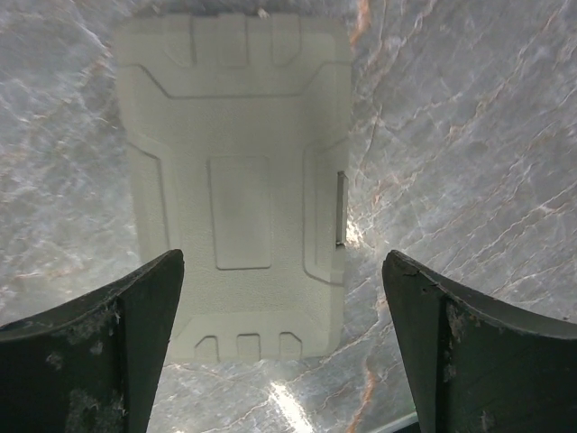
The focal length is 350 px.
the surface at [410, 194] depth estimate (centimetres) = 24.7
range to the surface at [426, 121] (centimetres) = 23.3
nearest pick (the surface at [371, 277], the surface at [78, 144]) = surface at [78, 144]
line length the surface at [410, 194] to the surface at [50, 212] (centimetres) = 24.6
